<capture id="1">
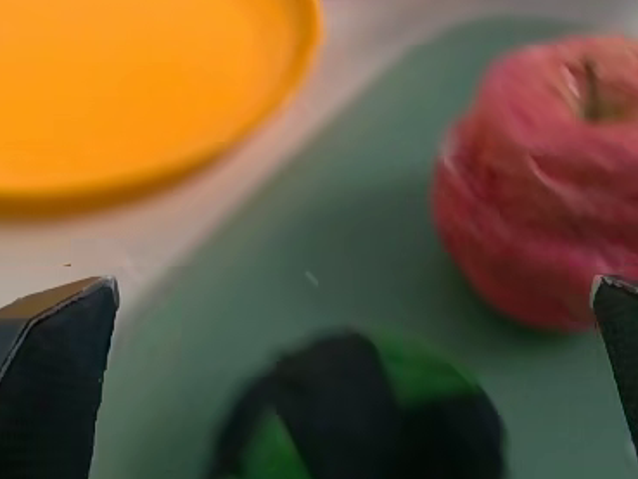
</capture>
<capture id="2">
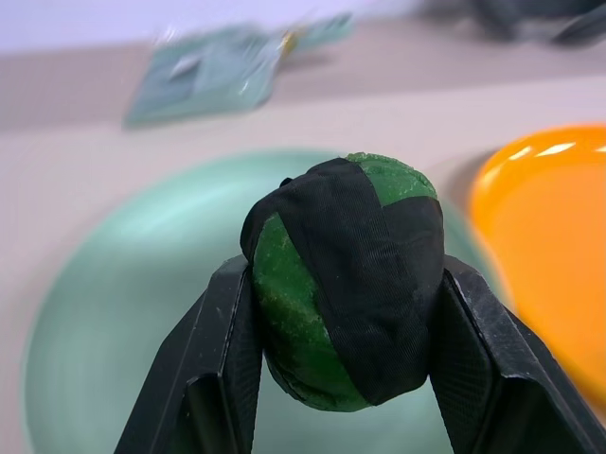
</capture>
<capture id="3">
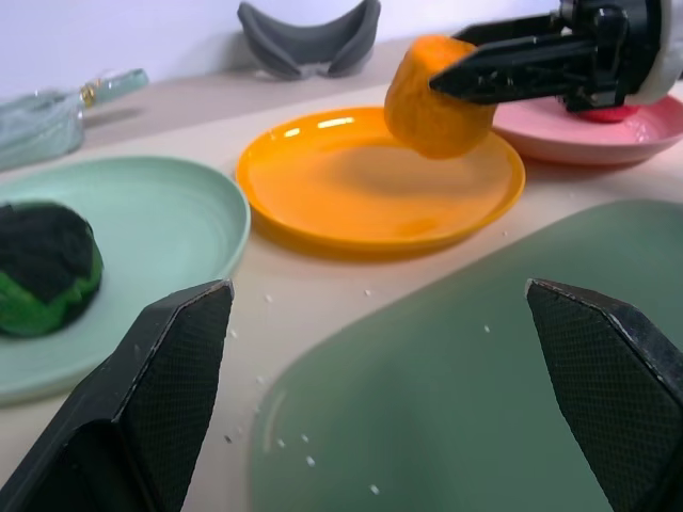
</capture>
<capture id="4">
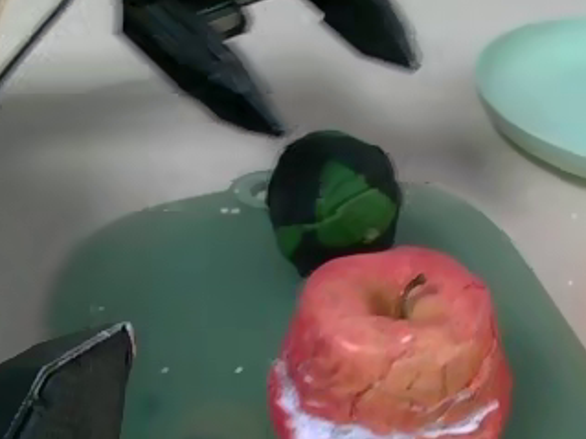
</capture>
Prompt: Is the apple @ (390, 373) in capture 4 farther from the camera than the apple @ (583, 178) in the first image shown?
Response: yep

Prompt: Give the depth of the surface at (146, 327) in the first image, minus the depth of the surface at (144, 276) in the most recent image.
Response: -13 centimetres

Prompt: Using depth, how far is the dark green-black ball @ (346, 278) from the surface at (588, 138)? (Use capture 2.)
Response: 26 centimetres

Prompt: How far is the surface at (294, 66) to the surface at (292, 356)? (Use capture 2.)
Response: 35 centimetres

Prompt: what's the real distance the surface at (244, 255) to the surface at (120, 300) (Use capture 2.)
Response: 12 centimetres

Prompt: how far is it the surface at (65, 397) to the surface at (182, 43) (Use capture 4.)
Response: 20 centimetres

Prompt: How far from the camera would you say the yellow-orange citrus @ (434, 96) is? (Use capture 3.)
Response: 23 centimetres

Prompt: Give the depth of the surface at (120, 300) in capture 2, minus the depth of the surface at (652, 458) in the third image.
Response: 12 centimetres

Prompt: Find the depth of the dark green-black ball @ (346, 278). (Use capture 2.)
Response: 7 centimetres

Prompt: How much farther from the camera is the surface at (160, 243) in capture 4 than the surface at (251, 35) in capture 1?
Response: 4 centimetres

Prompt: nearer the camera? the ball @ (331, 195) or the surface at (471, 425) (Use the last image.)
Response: the surface at (471, 425)

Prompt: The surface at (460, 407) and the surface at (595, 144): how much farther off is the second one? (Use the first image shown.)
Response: 3 centimetres

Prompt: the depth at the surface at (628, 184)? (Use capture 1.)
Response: 16 centimetres

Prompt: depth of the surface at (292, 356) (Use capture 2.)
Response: 8 centimetres

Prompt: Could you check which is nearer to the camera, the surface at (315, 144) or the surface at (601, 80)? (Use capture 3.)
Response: the surface at (601, 80)

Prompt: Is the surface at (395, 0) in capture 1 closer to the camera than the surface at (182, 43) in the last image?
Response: nope

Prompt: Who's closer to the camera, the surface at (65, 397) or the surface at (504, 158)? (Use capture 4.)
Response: the surface at (65, 397)

